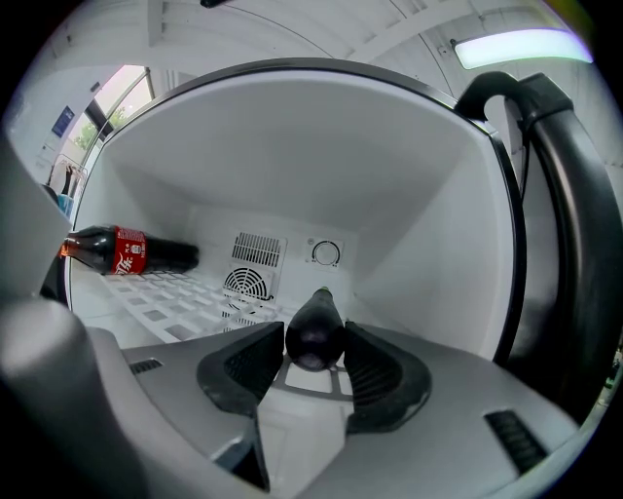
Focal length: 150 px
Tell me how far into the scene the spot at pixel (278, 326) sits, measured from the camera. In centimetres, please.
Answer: 9.5 centimetres
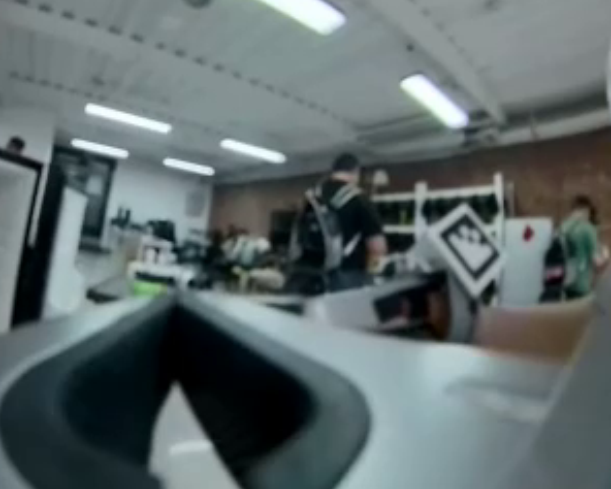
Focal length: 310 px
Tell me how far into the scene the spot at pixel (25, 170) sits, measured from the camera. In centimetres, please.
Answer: 38.6 centimetres
